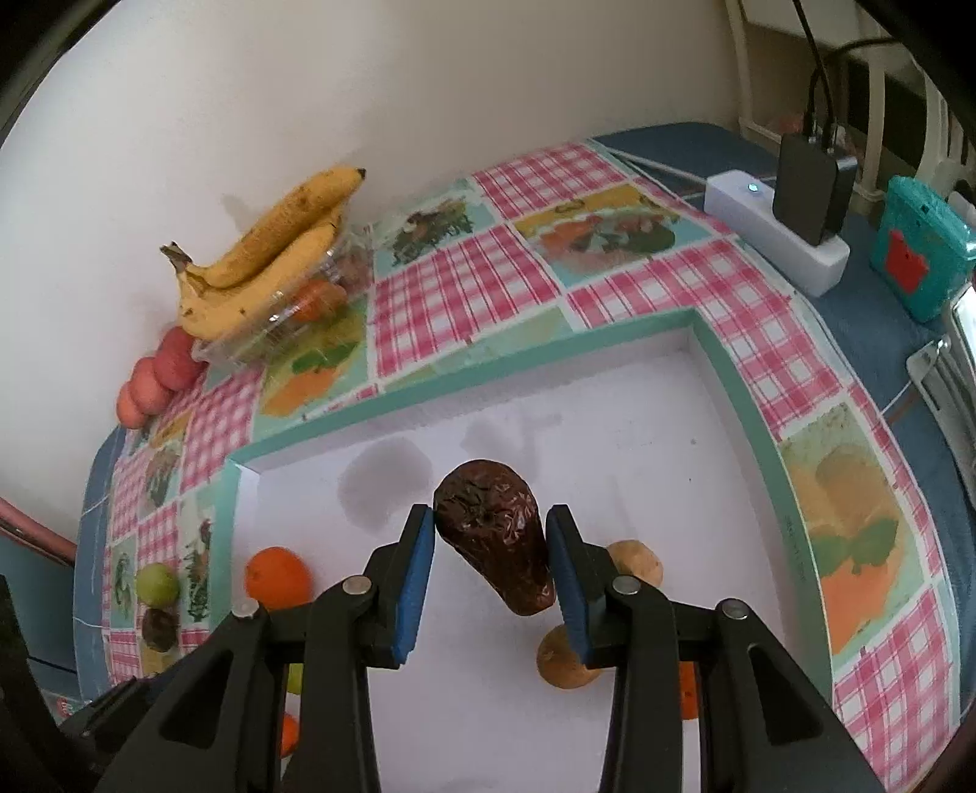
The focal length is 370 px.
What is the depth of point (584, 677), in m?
0.105
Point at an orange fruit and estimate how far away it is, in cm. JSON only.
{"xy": [276, 576], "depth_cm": 15.3}
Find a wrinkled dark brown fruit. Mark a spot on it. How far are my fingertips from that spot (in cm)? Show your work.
Where the fingertips would meet: at (489, 522), depth ≈ 12.9 cm
Wrinkled dark brown fruit: at (486, 513), depth ≈ 11.0 cm
Forward = object depth − fingertip depth = 11.0 − 12.9 = -1.9 cm
Right of the fingertips ≈ -0.1 cm
Down from the fingertips ≈ -0.8 cm
Straight-line distance = √(forward² + right² + down²) = √((-1.9)² + (-0.1)² + (-0.8)²) = 2.1 cm
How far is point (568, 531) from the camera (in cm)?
9.7
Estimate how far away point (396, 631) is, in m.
0.066
